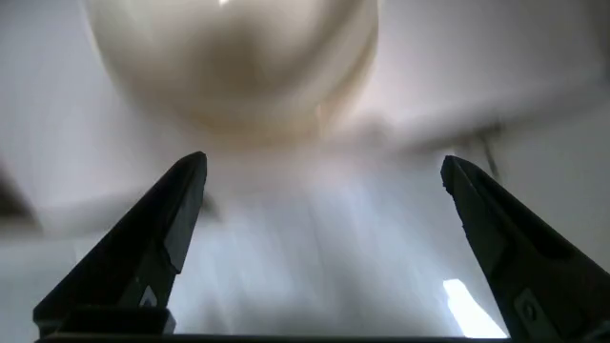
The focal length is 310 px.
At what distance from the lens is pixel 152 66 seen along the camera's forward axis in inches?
9.96

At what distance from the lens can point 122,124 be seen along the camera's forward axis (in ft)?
0.811

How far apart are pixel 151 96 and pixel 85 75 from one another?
0.069m

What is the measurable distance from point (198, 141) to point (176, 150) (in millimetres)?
17

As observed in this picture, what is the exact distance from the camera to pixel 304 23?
0.235 metres

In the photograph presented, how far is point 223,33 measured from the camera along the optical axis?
0.245 metres

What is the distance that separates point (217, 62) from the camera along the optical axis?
24.4 cm

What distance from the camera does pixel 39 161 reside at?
10.19 inches

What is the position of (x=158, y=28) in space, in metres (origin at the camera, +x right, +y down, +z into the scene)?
(-0.119, -0.117, 0.254)

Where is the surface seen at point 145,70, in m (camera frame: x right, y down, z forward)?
(-0.130, -0.081, 0.253)

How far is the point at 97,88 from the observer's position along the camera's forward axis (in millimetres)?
258

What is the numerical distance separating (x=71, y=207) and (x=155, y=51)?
0.142 meters

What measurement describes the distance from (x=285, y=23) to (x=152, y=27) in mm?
113

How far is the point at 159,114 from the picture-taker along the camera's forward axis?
0.243 metres

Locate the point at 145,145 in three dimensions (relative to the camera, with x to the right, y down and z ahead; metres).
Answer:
(-0.123, -0.019, 0.240)

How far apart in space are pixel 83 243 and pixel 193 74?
157mm

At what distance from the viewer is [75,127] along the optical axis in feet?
0.846

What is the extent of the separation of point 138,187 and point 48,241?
92 millimetres
